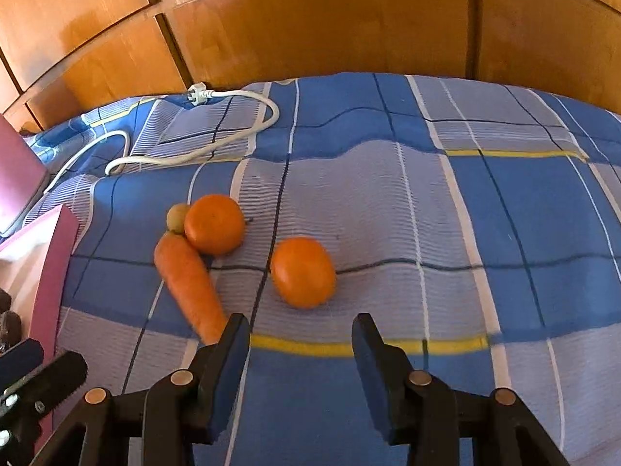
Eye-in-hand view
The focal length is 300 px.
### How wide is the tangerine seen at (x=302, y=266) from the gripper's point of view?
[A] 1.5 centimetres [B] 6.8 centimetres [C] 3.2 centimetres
C

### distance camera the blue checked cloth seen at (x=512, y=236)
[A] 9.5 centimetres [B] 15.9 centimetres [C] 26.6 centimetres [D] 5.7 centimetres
B

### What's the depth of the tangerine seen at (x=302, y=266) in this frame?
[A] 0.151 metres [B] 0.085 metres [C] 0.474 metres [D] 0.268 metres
A

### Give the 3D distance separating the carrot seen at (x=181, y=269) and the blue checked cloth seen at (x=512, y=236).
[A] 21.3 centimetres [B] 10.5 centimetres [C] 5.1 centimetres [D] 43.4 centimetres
A

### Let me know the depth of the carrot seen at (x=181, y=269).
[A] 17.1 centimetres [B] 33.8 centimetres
A

